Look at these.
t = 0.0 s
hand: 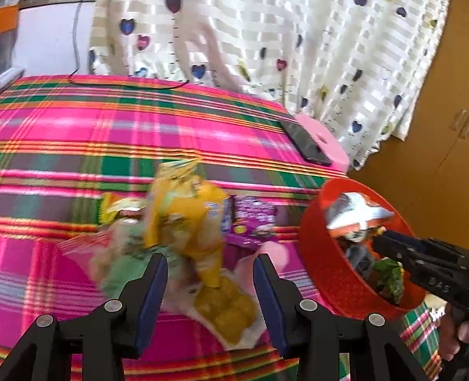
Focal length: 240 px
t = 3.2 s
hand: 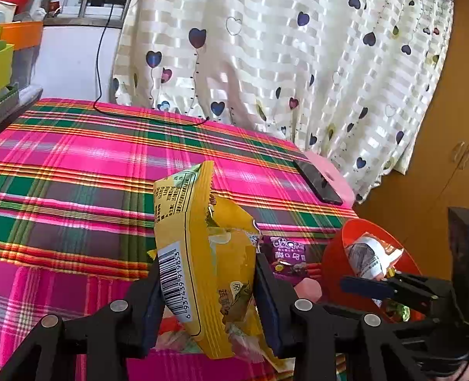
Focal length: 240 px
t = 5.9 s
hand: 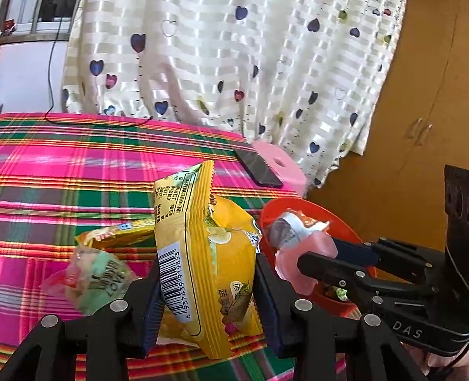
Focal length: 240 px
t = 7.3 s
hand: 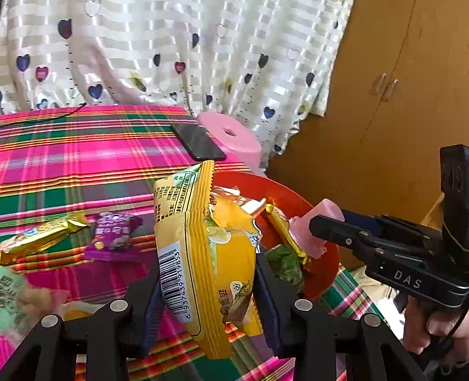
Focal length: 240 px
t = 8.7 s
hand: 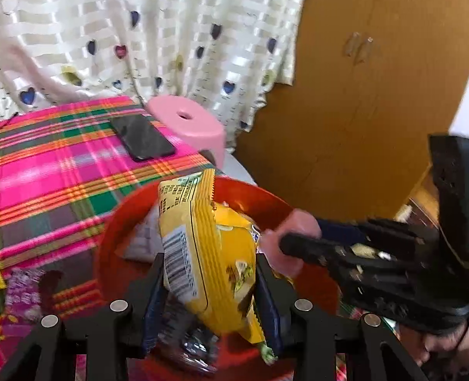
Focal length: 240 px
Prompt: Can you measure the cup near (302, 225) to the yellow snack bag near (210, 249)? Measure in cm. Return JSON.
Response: {"estimate_cm": 11.3}

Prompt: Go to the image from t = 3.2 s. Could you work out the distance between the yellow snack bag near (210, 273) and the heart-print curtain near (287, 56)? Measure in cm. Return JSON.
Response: {"estimate_cm": 74.5}

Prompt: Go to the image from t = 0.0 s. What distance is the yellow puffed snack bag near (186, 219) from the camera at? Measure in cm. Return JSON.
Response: {"estimate_cm": 15.1}

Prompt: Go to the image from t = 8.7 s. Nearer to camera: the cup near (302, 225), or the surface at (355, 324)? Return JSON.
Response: {"estimate": "surface at (355, 324)"}

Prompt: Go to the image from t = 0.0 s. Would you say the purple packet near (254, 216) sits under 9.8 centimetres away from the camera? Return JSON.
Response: {"estimate": false}

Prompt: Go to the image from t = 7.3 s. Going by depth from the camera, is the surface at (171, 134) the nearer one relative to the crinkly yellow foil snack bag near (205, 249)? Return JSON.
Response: {"estimate": false}

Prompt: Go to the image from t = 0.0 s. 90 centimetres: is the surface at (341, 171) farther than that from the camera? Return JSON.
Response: {"estimate": false}

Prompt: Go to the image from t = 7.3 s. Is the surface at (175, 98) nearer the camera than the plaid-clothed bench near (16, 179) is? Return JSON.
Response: {"estimate": false}

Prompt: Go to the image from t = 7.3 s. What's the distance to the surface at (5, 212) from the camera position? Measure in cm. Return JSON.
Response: {"estimate_cm": 20.3}

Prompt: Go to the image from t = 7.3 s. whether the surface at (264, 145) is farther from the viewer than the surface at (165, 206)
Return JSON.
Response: {"estimate": true}

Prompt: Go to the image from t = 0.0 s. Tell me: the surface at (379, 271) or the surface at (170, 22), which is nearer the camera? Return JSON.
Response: {"estimate": "surface at (379, 271)"}

